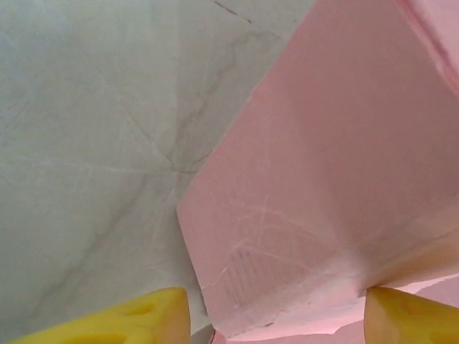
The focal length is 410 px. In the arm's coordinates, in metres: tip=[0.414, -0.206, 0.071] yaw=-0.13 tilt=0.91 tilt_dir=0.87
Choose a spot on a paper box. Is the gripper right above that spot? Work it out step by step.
Paper box: at (365, 170)
Spot straight below the gripper: (276, 310)
Offset right in the image ≈ -0.010 m (measured in the arm's xy plane; from this camera angle, the point appears right of the landing spot)
Offset up in the image ≈ 0.025 m
Image right, in the arm's axes = (cos(yaw), sin(yaw)) = (cos(-0.13), sin(-0.13)) = (0.992, -0.130)
Image up, in the arm's axes = (-sin(yaw), cos(yaw)) = (0.130, 0.992)
Move = offset right · image right + offset up · image up = -0.010 · (0.992, -0.130) + 0.025 · (0.130, 0.992) = (-0.007, 0.026) m
New position = tip + move = (0.414, -0.206) + (-0.007, 0.026) = (0.407, -0.180) m
Length of the move = √((-0.007)² + 0.026²) = 0.027 m
Lined up (within 0.02 m)? 0.027 ≥ 0.02, so no
